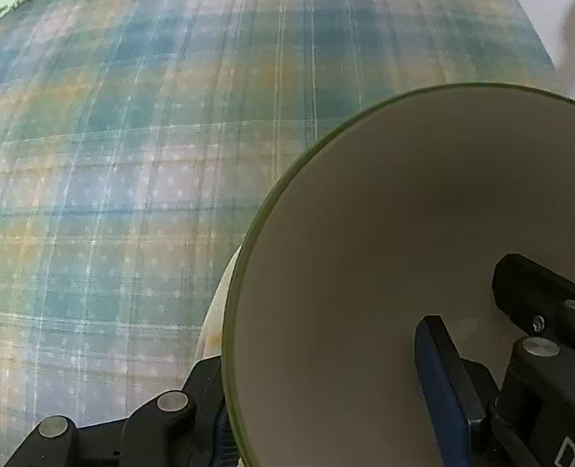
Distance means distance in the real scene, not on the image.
Please give distance of the spot at (314, 252) from the spot at (511, 202). About 6.2 cm.
Please give distance of the spot at (234, 358) from the spot at (165, 27). About 31.6 cm.
Please give distance of the spot at (106, 311) from the spot at (385, 218). About 16.7 cm.
